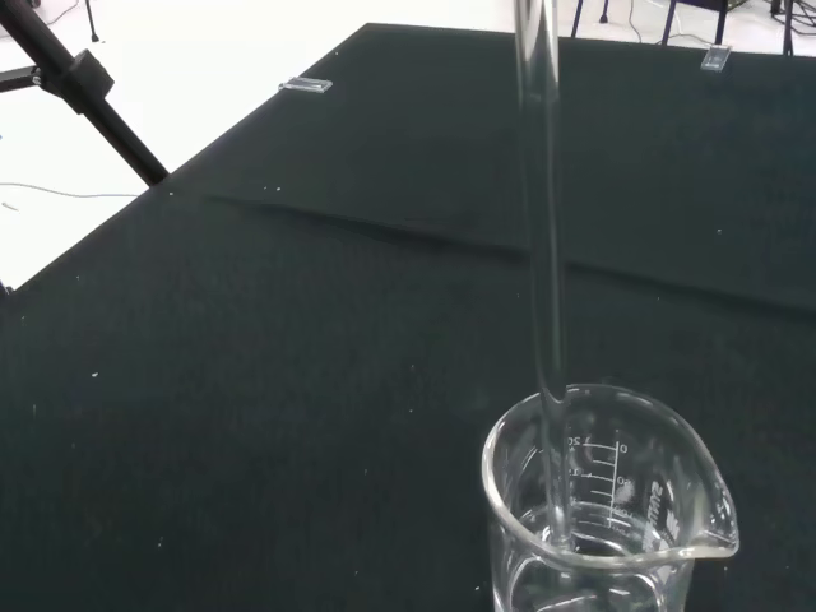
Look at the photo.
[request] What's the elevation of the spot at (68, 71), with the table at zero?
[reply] Measured up from the table, the spot at (68, 71) is at 0.076 m.
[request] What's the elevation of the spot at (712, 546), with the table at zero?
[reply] Measured up from the table, the spot at (712, 546) is at 0.094 m.
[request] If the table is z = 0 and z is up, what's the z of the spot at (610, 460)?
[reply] Measured up from the table, the spot at (610, 460) is at 0.065 m.
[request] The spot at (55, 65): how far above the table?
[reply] Measured up from the table, the spot at (55, 65) is at 0.081 m.
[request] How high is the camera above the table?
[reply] The camera is 0.290 m above the table.
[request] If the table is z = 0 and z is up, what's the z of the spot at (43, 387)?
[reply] The spot at (43, 387) is 0.000 m above the table.
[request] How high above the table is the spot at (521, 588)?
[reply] Relative to the table, the height of the spot at (521, 588) is 0.055 m.
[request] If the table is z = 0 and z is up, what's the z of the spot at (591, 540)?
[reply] Relative to the table, the height of the spot at (591, 540) is 0.026 m.
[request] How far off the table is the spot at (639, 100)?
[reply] The spot at (639, 100) is 0.000 m above the table.
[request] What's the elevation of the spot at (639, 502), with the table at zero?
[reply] Measured up from the table, the spot at (639, 502) is at 0.054 m.
